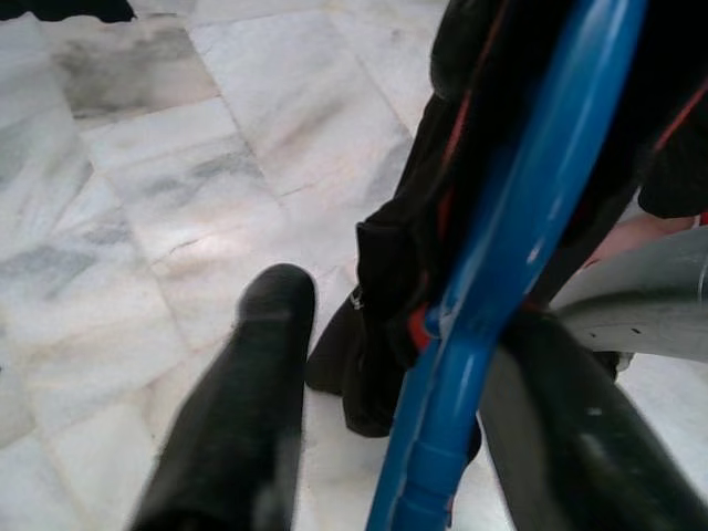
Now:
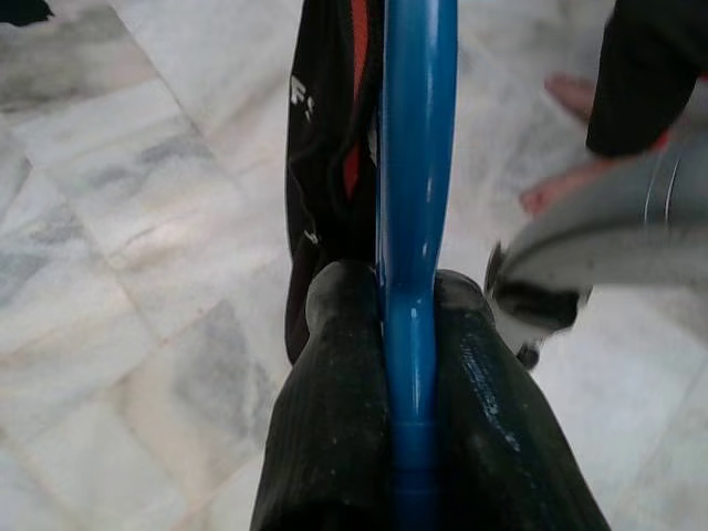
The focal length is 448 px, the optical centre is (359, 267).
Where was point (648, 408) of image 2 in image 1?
hidden
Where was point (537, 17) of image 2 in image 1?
hidden
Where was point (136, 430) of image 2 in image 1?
[157, 436]
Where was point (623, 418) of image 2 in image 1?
hidden
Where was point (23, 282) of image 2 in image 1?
[71, 278]
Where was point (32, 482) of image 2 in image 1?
[54, 475]
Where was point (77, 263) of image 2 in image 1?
[123, 266]
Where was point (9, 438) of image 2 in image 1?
[38, 428]
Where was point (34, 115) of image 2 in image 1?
[102, 123]
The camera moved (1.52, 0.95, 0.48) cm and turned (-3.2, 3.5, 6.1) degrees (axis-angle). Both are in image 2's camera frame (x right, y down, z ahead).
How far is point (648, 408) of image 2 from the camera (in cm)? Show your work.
Match in image 1: hidden, so can't triangulate
Depth by eye: about 77.5 cm
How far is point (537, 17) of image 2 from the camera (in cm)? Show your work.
Match in image 1: hidden, so can't triangulate
Depth by eye: about 102.7 cm
